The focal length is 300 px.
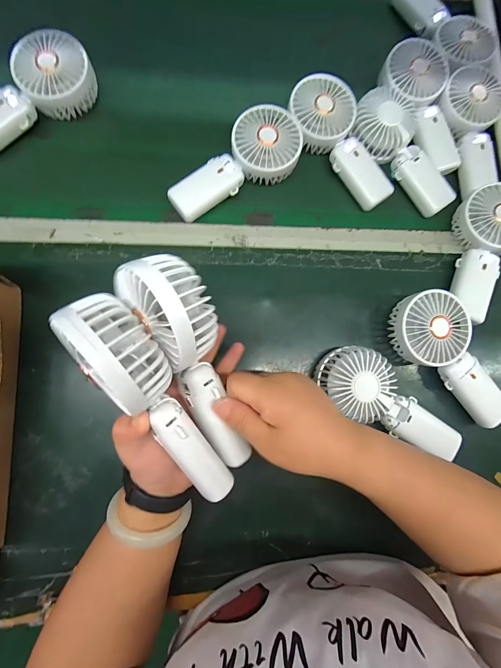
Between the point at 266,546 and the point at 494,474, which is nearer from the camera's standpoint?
the point at 266,546

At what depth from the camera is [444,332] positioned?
339 millimetres

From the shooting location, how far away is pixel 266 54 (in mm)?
474

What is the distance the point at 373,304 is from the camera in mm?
384

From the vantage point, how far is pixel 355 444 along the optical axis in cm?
23.2

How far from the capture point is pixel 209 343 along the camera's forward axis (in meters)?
0.227

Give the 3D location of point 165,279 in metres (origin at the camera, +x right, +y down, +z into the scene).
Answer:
(-0.056, -0.036, 0.199)

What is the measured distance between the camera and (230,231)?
0.386 m

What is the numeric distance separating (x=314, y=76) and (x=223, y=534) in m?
0.573

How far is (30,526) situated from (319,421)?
1.063ft

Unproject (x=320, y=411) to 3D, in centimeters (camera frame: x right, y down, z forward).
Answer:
(5.5, 6.1, 23.4)

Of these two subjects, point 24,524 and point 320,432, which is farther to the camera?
point 24,524

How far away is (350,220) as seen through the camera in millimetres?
424

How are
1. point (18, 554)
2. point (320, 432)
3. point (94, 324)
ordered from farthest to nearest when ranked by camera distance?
point (18, 554)
point (320, 432)
point (94, 324)

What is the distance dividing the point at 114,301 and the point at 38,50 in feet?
1.262

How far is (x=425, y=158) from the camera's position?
399 millimetres

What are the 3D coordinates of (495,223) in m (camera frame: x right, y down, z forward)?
(0.310, -0.140, 0.377)

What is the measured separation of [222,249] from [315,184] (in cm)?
16.2

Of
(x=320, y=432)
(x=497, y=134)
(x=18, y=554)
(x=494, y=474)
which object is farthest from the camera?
(x=497, y=134)

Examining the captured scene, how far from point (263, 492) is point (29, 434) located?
0.267 metres

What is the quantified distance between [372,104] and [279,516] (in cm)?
52.3

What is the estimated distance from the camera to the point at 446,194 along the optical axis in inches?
15.91

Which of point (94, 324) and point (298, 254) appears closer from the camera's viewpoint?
point (94, 324)
